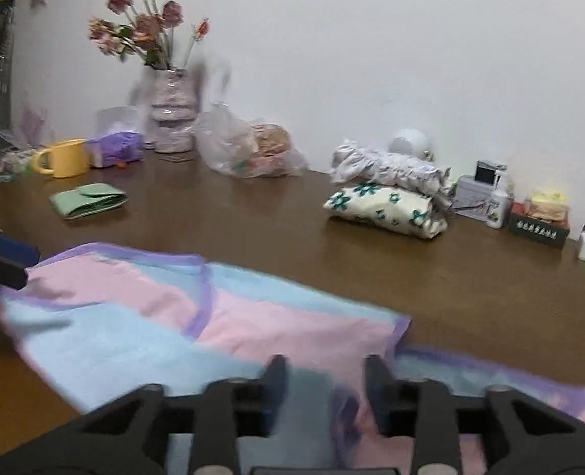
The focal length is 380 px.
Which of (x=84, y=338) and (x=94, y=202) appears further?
(x=94, y=202)

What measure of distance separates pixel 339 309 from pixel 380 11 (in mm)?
677

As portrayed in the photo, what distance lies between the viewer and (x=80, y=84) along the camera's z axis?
1.564 meters

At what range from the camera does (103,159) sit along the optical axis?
0.857m

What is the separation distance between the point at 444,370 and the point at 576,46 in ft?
2.111

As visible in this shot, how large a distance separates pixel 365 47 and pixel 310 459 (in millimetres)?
783

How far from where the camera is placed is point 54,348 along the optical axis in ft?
0.845

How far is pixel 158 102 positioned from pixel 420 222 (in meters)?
0.835

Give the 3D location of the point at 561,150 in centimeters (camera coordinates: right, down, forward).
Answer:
(48.0, -17.2, 55.9)

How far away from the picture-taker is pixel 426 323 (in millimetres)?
315

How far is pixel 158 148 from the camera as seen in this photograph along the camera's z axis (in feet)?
3.390

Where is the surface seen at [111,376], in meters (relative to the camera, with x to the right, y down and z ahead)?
(-0.130, 0.094, 0.237)

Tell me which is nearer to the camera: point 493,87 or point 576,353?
point 576,353

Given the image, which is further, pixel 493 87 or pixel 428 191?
pixel 493 87

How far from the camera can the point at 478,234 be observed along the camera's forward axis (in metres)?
0.541

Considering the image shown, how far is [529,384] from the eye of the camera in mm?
230

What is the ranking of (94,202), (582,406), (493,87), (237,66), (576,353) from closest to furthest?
(582,406), (576,353), (94,202), (493,87), (237,66)

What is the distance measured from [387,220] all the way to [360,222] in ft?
0.147

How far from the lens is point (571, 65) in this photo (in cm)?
50.2

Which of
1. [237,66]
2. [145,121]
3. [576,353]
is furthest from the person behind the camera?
[145,121]

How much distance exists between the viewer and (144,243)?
1.482 ft

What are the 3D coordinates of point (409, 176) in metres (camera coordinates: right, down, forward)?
(0.150, -0.082, 0.480)

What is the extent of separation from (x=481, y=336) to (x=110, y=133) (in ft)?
3.129
